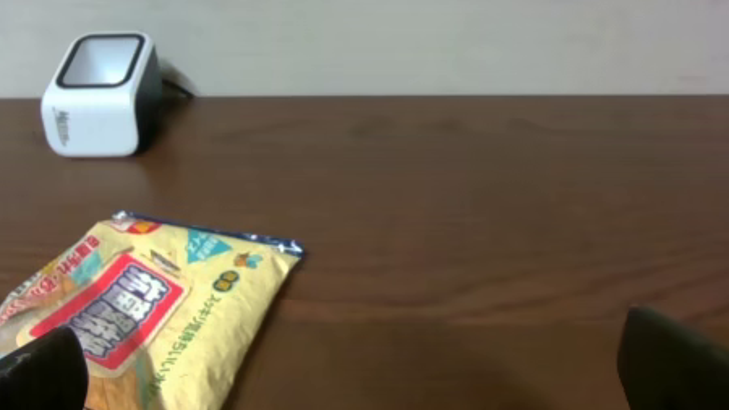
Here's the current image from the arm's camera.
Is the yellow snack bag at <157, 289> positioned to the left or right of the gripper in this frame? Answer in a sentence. Relative to my fingers, the yellow snack bag at <157, 289> is on my left.
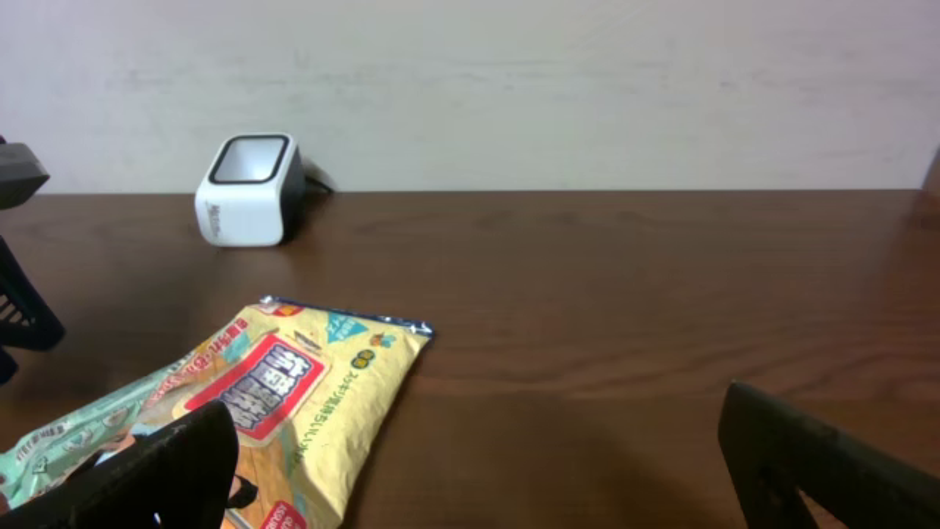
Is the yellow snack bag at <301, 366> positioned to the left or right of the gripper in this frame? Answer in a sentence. Relative to my fingers, the yellow snack bag at <301, 366> is on my left.
